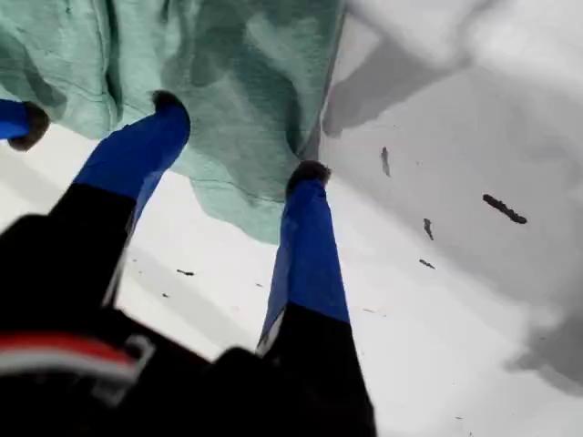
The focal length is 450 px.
What's the depth of point (13, 172) in this frame, in centimetres? Around 31.5 cm.
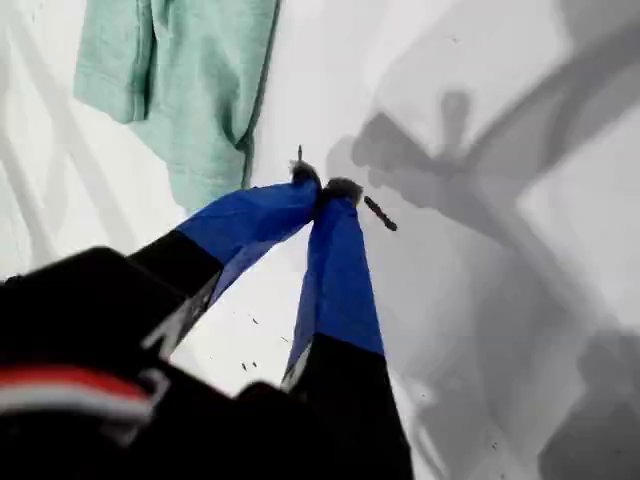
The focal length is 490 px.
What's the depth of point (254, 62) in this frame, in centimetres? Around 20.6 cm.
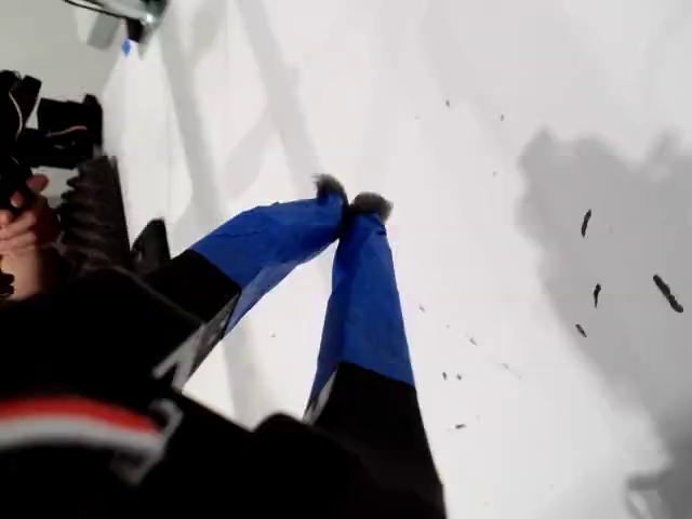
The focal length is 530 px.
What's the depth of point (463, 131) in this frame, in centimetres? Around 29.2 cm.
